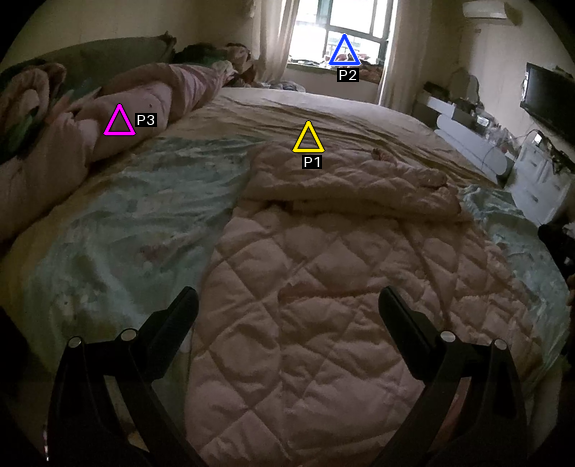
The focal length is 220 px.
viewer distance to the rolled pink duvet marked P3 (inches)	18.2
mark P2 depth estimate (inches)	97.6
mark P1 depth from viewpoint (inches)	27.5
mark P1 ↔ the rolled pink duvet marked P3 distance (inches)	24.8
